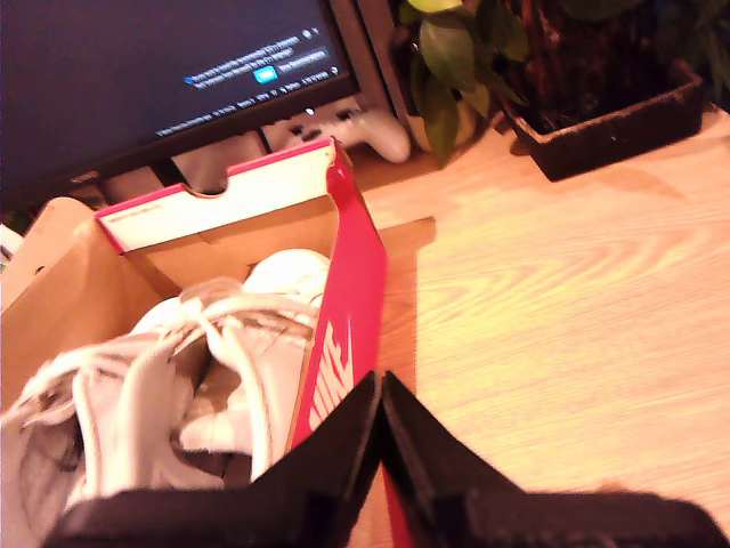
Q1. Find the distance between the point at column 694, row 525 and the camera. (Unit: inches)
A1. Roughly 2.1 inches.

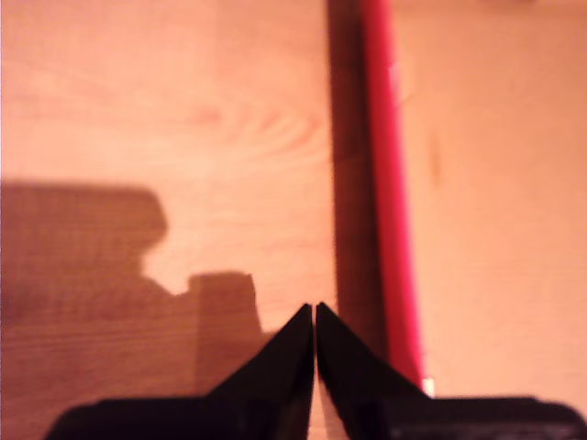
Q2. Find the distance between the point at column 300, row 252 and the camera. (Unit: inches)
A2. Roughly 9.4 inches.

